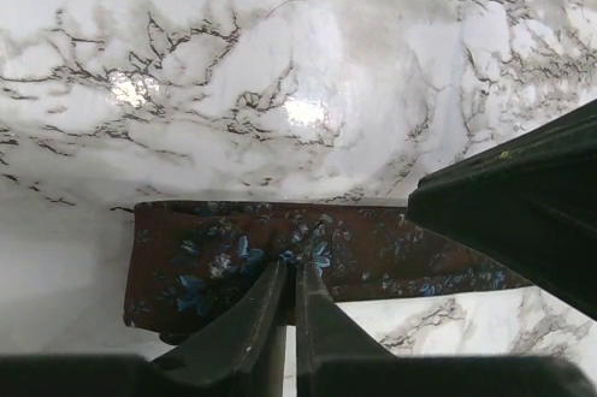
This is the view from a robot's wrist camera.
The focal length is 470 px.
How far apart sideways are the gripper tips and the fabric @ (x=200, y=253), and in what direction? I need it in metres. 0.027 m left to line up with the fabric @ (x=200, y=253).
